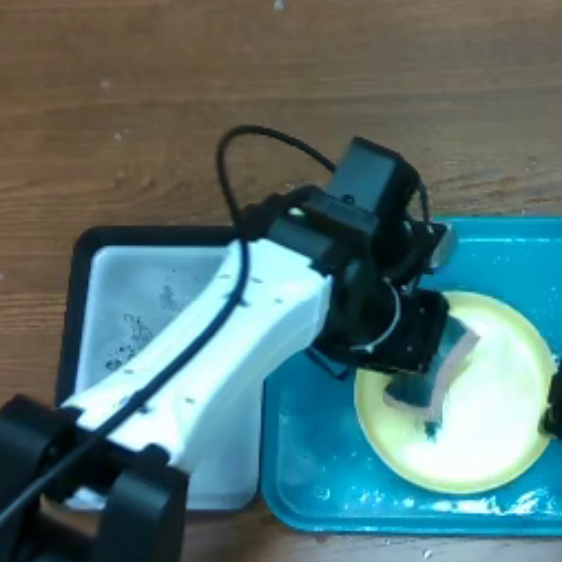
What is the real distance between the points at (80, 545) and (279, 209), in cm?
23.3
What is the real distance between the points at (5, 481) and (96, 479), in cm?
4.3
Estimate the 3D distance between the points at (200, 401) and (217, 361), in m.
0.028
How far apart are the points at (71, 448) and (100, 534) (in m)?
0.049
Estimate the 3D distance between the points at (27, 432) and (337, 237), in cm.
22.5
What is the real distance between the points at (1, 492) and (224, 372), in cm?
11.9
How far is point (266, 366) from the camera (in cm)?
56.7
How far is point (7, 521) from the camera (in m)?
0.455
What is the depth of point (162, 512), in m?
0.438
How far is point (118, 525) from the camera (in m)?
0.440
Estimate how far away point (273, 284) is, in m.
0.565
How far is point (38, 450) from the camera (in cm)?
44.7
